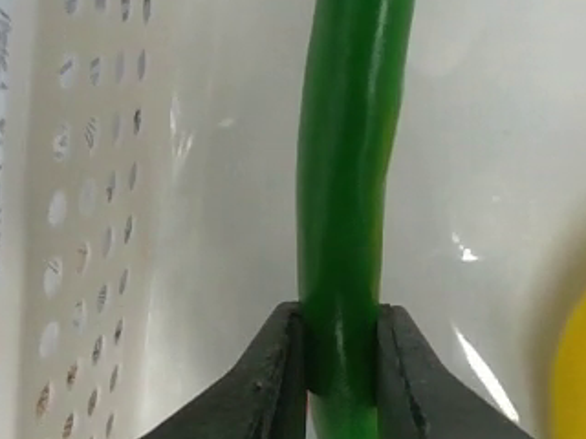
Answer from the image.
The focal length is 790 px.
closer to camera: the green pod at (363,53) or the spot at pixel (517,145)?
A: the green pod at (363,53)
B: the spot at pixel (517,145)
A: the green pod at (363,53)

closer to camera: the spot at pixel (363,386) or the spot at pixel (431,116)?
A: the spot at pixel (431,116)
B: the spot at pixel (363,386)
B: the spot at pixel (363,386)

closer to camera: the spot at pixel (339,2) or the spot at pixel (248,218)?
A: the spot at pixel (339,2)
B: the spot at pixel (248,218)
A: the spot at pixel (339,2)

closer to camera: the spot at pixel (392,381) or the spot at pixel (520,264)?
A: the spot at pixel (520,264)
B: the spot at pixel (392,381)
B: the spot at pixel (392,381)

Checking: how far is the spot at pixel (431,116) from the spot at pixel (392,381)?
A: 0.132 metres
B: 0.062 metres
A: 0.132 metres

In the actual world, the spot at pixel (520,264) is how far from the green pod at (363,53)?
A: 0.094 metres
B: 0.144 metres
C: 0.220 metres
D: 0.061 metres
B: 0.144 metres

